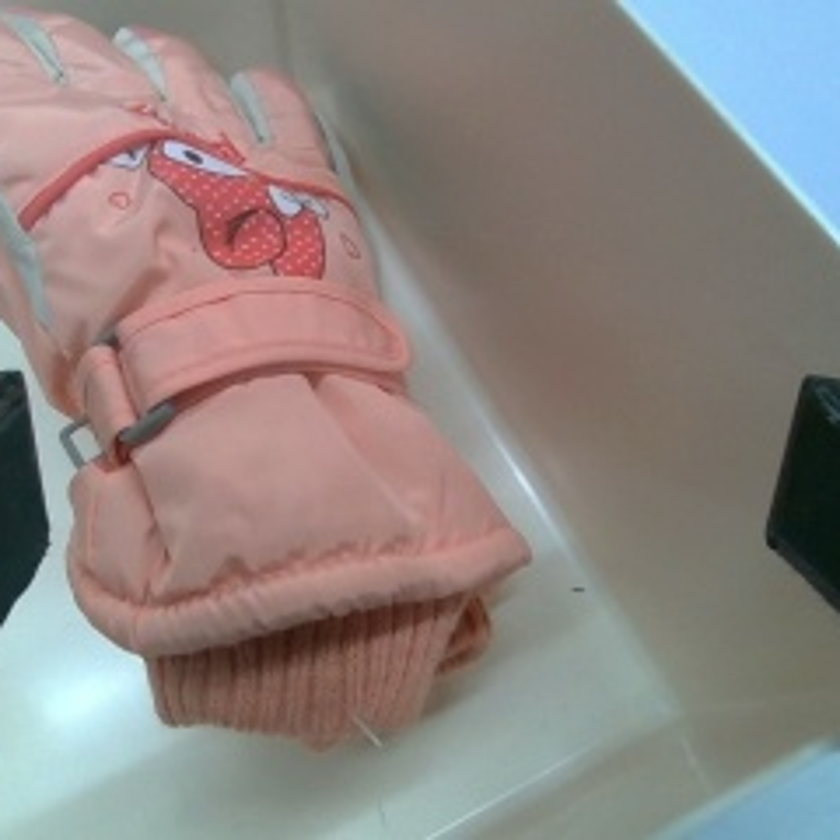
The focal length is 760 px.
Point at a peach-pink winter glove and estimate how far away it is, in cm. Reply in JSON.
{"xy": [229, 390], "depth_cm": 14.0}
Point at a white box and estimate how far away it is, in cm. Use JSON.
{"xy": [670, 351], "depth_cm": 15.7}
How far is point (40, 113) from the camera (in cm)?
16.6
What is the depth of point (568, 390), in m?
0.202
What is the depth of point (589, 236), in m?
0.165
